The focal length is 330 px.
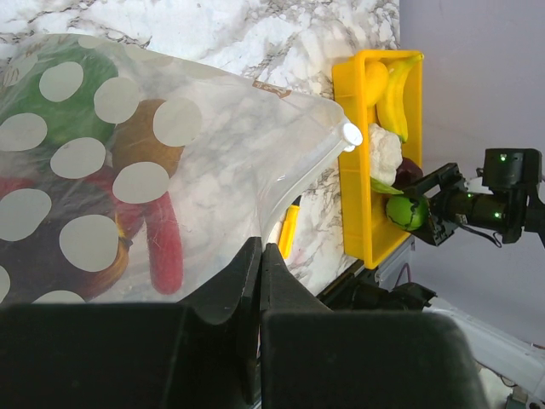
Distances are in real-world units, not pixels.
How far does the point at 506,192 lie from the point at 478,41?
35.0 cm

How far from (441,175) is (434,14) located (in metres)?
0.36

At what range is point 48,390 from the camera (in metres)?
0.03

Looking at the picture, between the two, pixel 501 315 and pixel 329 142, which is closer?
pixel 329 142

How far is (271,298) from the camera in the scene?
0.272ft

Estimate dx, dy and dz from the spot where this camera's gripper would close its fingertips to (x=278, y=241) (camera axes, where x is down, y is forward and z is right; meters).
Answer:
(0.030, 0.349, 0.011)

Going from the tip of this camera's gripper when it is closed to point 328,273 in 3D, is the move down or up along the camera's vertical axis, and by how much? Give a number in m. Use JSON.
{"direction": "down", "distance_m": 0.100}

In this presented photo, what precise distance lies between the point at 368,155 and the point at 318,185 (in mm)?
93

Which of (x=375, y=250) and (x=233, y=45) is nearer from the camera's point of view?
(x=233, y=45)

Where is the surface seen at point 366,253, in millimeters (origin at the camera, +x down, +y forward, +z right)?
(81, 602, 166)

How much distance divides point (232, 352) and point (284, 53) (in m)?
0.47

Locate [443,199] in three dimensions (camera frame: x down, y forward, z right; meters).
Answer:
(-0.015, 0.570, 0.289)

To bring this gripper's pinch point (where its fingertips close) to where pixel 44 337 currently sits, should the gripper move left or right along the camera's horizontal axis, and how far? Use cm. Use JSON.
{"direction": "left", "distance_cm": 1.6}

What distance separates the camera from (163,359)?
3.2cm

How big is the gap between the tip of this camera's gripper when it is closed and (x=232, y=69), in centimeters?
31.3

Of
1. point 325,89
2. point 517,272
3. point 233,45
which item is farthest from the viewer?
point 517,272

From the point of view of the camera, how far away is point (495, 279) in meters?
0.79

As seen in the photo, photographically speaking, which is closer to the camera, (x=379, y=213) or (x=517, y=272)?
(x=379, y=213)

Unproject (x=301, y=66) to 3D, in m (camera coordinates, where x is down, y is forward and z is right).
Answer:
(-0.209, 0.488, 0.039)

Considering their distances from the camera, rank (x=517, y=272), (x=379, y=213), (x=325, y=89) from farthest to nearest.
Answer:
1. (x=517, y=272)
2. (x=379, y=213)
3. (x=325, y=89)

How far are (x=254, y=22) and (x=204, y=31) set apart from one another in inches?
3.20

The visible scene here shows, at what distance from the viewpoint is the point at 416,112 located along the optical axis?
0.69m

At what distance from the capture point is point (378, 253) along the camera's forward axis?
25.23 inches

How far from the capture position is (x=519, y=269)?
0.75 metres

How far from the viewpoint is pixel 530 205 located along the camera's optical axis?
46.9cm

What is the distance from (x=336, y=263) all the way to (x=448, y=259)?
1.300 ft

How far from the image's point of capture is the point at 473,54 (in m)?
0.67
